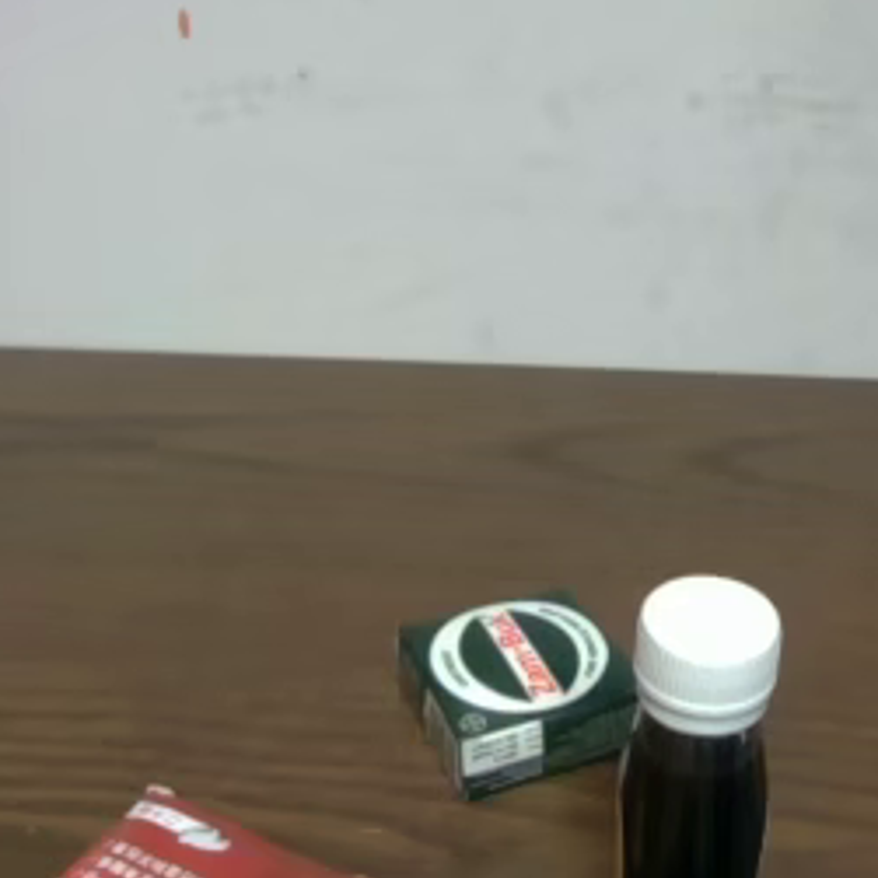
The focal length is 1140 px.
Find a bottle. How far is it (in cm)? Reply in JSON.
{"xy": [711, 634], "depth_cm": 22.9}
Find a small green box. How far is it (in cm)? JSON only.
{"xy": [515, 680], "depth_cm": 34.8}
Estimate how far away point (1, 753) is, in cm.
35.0
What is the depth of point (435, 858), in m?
0.32
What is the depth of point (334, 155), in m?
0.56
